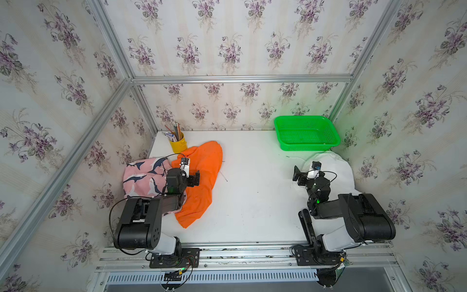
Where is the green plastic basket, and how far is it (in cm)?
(295, 133), 122.7 cm
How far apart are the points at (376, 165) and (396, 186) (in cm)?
13.3
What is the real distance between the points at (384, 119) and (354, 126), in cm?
19.1
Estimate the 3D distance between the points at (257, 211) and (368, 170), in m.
0.604
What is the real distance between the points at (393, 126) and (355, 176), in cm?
33.9
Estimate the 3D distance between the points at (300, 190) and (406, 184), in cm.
41.6
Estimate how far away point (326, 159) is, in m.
1.021
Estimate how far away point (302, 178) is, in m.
0.830
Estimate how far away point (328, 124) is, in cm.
118.7
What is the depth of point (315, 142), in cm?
117.2
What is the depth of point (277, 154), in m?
1.109
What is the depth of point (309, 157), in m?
1.078
